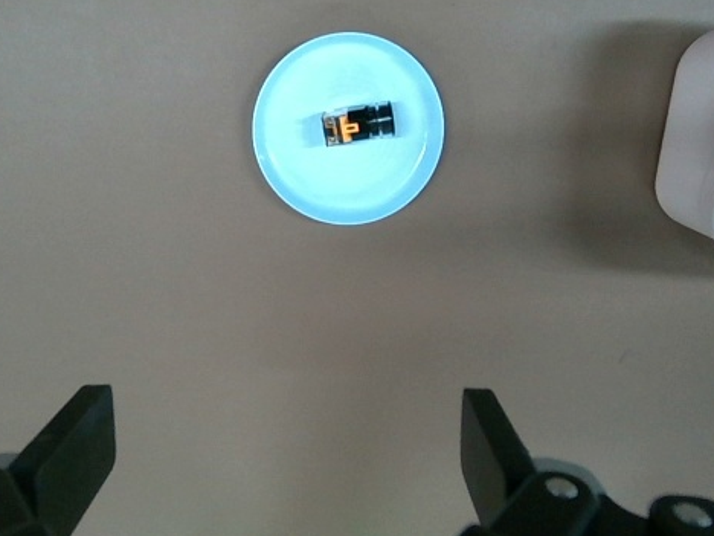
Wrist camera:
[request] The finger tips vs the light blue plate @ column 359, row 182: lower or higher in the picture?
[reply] lower
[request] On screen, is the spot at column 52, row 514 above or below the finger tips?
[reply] below
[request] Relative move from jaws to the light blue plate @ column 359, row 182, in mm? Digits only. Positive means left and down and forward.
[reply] (-44, -39, 439)
